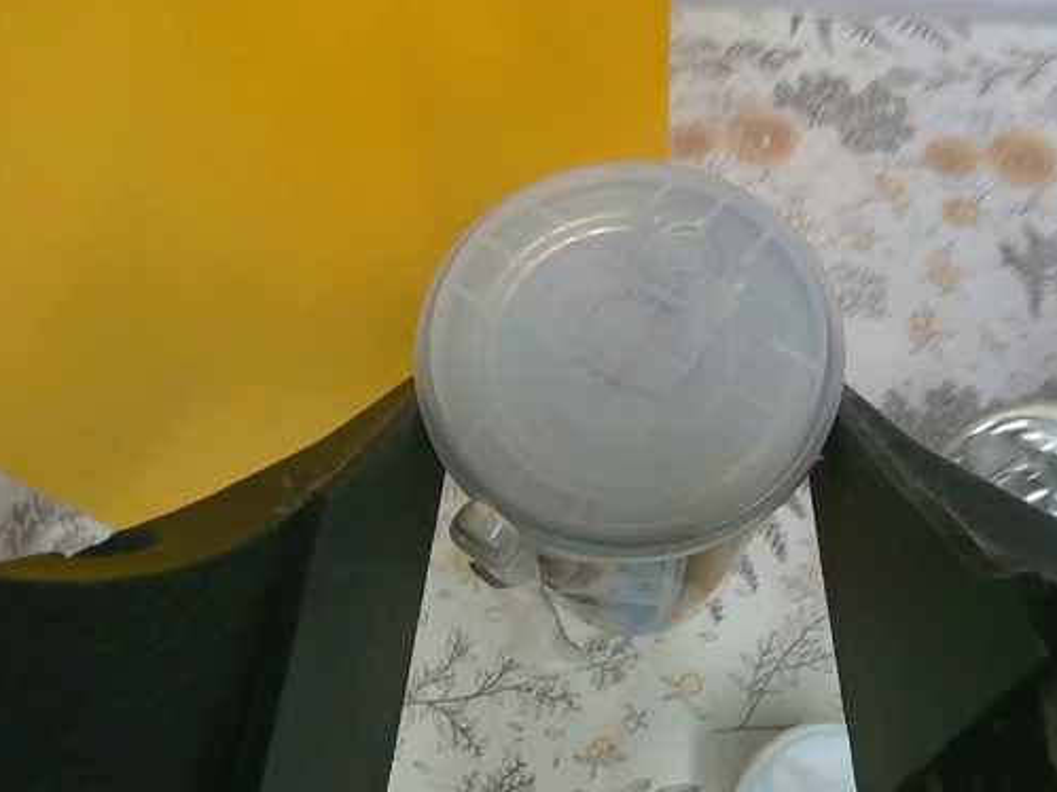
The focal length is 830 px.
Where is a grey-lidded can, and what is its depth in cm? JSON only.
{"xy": [630, 337], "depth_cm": 12.5}
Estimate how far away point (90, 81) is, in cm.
17.3
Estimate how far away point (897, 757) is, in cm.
9.5
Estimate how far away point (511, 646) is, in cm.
33.4
